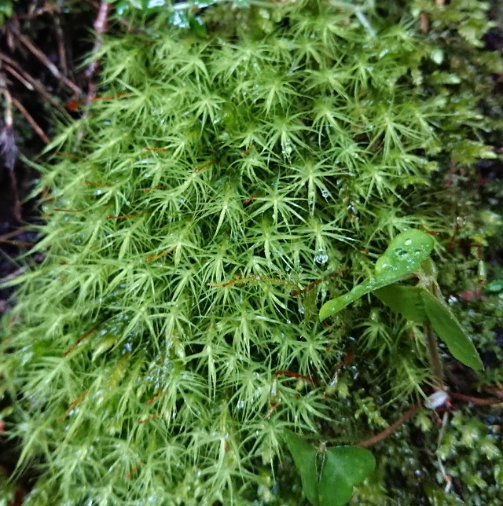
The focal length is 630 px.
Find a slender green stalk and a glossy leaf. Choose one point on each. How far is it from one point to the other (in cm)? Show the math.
Slender green stalk: at (434, 357), depth ≈ 12.4 cm
Glossy leaf: at (387, 268), depth ≈ 10.9 cm
Gap across the image ≈ 2.2 cm
Depth gap = 12.4 - 10.9 = 1.5 cm
Distance = √(gap across the image² + depth gap²) = √(2.2² + 1.5²) = 2.7 cm
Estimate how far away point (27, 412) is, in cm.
14.3
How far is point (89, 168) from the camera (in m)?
0.14
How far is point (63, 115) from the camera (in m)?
0.16
